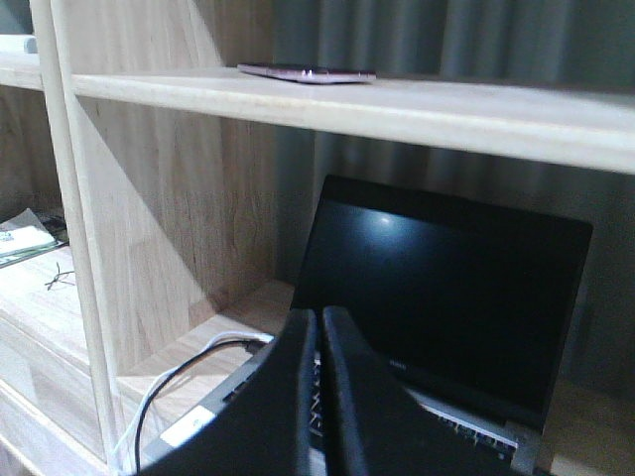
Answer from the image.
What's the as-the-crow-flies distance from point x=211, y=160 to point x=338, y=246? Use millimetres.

About 189 mm.

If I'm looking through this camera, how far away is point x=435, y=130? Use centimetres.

About 27.8 cm.

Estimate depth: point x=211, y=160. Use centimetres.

About 59.9 cm.

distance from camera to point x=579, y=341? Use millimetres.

About 605 mm.

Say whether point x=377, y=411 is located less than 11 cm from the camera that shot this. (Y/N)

Y.

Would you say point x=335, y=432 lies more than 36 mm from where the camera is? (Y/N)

Y.

